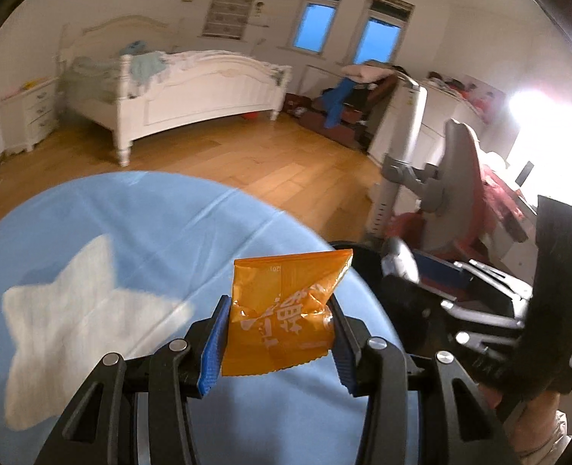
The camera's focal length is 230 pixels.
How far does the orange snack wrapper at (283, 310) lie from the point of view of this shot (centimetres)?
9.9 cm
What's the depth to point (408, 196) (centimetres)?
142.6 cm
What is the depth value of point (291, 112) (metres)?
2.900 m
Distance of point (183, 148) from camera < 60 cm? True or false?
false
